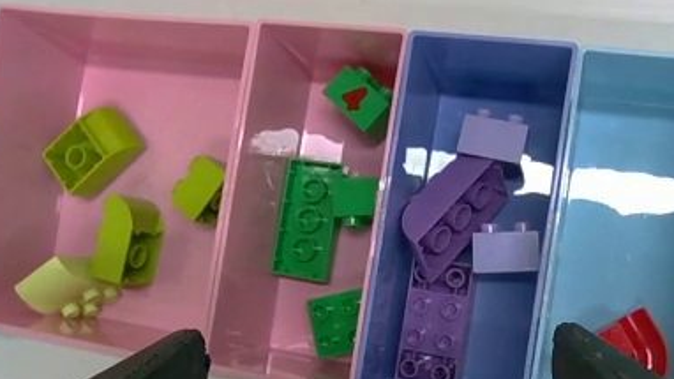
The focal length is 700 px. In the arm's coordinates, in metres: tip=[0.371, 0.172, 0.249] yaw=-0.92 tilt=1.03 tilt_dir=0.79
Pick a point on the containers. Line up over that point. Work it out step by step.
Containers: at (662, 71)
Going straight down, the gripper lands at: (489, 344)
Error right in the picture ~ 0.085 m
Error up in the picture ~ 0.116 m
Picture right, in the arm's axes = (cos(yaw), sin(yaw)) = (cos(-0.92), sin(-0.92)) = (0.606, -0.796)
Picture up, in the arm's axes = (-sin(yaw), cos(yaw)) = (0.796, 0.606)
Move = error right * picture right + error up * picture up = 0.085 * (0.606, -0.796) + 0.116 * (0.796, 0.606) = (0.144, 0.003) m
Goal = tip + move = (0.371, 0.172) + (0.144, 0.003) = (0.515, 0.175) m
Distance to move = sqrt(0.144**2 + 0.003**2) = 0.144 m
Lined up to begin with (within 0.02 m)? 0.144 >= 0.02, so no
